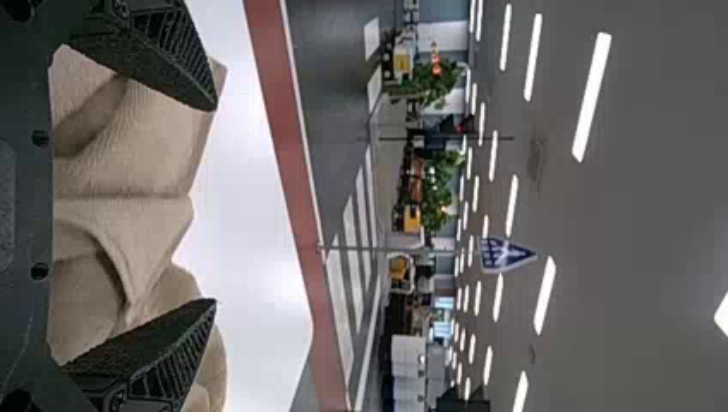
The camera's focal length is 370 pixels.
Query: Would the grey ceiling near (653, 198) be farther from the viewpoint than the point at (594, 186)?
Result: No.
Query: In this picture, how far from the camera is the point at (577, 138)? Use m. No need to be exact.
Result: 3.99 m.
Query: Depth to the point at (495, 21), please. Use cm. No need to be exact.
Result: 901 cm.
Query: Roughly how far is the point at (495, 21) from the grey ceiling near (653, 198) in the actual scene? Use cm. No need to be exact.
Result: 775 cm.
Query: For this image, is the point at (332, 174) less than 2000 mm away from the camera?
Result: No.
